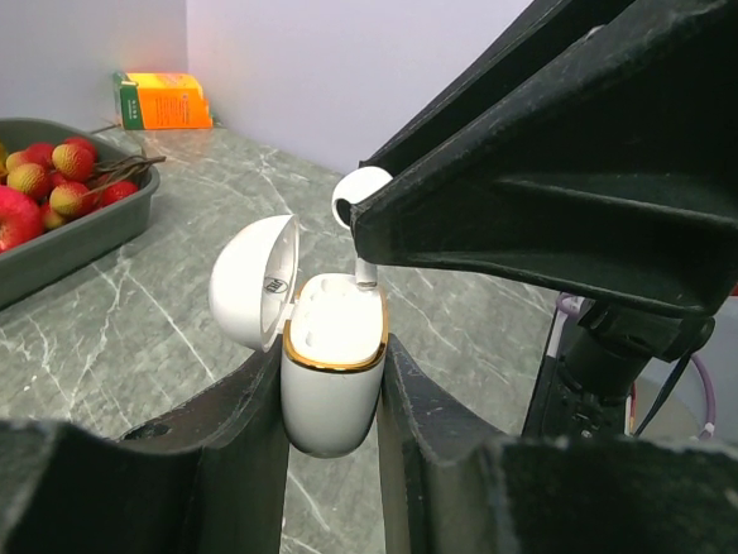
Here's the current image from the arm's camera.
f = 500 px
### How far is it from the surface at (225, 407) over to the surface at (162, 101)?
0.809m

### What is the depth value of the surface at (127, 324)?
0.447m

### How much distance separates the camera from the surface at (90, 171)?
0.526m

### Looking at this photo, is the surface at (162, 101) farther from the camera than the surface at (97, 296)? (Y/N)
Y

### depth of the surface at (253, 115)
0.857m

